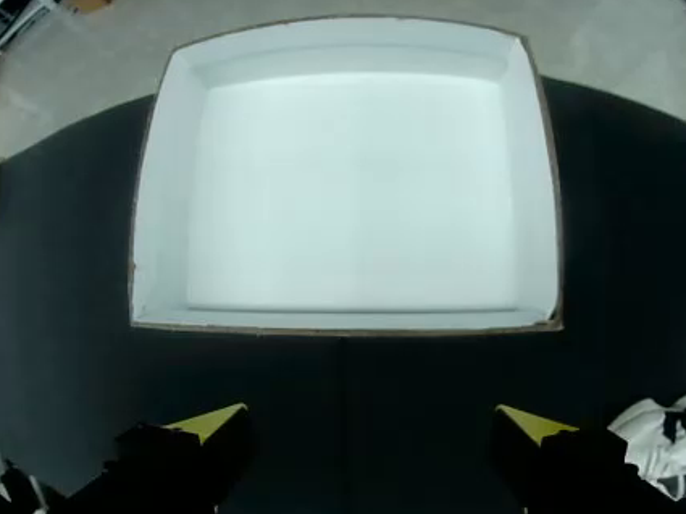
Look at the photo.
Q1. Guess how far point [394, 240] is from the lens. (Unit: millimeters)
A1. 350mm, roughly.

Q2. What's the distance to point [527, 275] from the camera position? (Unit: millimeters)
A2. About 299mm from the camera.

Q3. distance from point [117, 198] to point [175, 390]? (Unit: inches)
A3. approx 10.5in

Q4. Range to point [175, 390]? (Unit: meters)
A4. The depth is 0.362m.

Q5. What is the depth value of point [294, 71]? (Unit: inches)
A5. Close to 14.5in.

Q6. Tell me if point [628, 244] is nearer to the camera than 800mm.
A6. Yes

